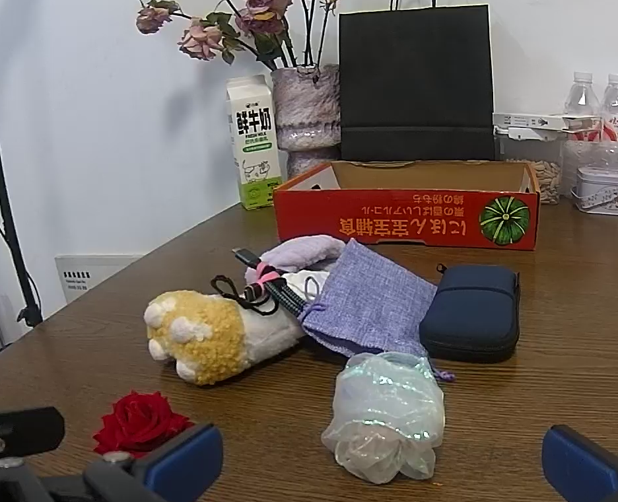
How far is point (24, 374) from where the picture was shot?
1.314ft

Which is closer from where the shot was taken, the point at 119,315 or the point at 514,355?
the point at 514,355

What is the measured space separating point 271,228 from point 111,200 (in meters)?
0.690

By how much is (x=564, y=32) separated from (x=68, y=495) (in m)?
0.908

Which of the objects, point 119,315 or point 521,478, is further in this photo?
point 119,315

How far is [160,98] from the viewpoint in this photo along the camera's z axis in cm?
107.1

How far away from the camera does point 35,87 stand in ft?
3.982

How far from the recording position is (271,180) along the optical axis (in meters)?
0.867

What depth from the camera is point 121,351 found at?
0.419 m

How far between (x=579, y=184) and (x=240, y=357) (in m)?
0.617

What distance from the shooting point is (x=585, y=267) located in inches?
18.69

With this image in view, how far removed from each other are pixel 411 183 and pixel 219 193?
478 millimetres

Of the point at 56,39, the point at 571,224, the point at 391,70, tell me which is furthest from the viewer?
the point at 56,39

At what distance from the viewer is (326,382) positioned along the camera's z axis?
1.102ft

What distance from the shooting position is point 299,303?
35.5cm

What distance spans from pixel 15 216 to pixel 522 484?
1644 mm

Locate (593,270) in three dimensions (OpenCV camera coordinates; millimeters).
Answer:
(306, 15, 467)

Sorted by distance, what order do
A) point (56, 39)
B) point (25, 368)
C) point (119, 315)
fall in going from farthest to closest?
point (56, 39)
point (119, 315)
point (25, 368)

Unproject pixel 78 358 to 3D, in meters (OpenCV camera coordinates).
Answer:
(-0.220, 0.093, 0.419)

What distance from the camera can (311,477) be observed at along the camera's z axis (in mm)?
250

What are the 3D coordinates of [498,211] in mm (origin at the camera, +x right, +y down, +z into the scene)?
(215, -48, 531)

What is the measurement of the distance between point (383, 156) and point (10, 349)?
0.623 meters
